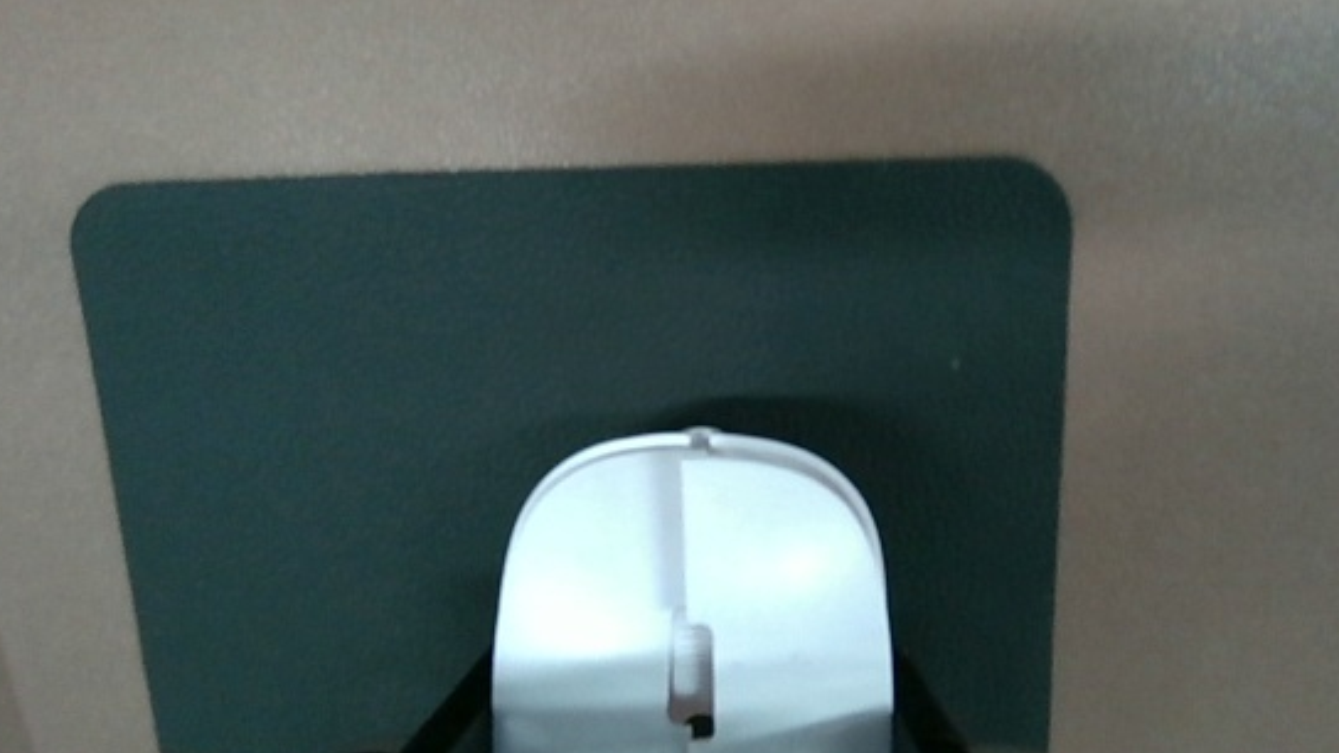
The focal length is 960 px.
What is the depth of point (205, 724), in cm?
17.4
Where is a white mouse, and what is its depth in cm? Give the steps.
Position in the image: (692, 645)
Edge pixels: (493, 685), (889, 685)
Size in pixels = 889 - 493 = 396 px
Real size ≈ 5.5 cm
Depth = focal length * real size / size in pixels = 960 * 5.5 / 396 = 13.3 cm
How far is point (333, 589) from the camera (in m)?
0.168
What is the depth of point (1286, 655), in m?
0.167
